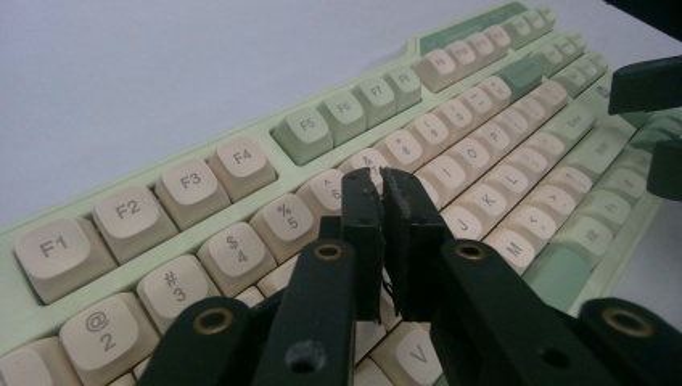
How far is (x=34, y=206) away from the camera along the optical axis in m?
0.135

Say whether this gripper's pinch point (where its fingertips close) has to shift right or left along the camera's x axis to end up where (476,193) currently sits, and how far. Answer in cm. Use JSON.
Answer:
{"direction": "right", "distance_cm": 4.5}

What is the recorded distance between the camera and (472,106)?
165mm

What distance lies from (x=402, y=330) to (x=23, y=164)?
164mm

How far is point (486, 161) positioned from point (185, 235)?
0.122 m

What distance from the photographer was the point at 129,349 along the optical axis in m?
0.085

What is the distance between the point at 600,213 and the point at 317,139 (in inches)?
4.95

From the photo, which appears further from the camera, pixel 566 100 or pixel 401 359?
pixel 566 100

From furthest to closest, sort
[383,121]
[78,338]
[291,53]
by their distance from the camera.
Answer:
[291,53], [383,121], [78,338]

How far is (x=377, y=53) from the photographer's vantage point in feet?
0.777

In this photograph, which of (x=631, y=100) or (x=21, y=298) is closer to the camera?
(x=21, y=298)

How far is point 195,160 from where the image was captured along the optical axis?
112 millimetres

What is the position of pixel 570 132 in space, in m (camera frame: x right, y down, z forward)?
(0.116, -0.031, 0.175)

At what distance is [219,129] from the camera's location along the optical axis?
6.85 inches

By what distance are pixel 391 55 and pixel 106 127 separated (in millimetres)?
175

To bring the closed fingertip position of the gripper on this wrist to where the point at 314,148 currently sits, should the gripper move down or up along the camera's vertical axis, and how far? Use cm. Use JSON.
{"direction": "up", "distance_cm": 1.9}

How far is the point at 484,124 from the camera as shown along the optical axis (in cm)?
16.5

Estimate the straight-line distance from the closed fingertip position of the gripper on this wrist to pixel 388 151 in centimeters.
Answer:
3.3

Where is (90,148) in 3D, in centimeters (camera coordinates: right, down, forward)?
(-11.1, -2.0, 15.4)

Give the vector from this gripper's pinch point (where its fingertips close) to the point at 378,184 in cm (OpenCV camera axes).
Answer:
(0.3, -0.5, 0.8)

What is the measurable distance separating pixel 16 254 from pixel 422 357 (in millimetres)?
111

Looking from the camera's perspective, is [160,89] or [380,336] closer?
[380,336]

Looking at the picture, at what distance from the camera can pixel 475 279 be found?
0.208 feet

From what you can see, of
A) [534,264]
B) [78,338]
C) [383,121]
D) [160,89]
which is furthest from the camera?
[160,89]

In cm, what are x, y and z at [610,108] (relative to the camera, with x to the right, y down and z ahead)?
(13.7, -4.3, 17.6)

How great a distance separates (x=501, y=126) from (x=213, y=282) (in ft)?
0.476

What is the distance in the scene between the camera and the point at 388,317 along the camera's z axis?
100mm
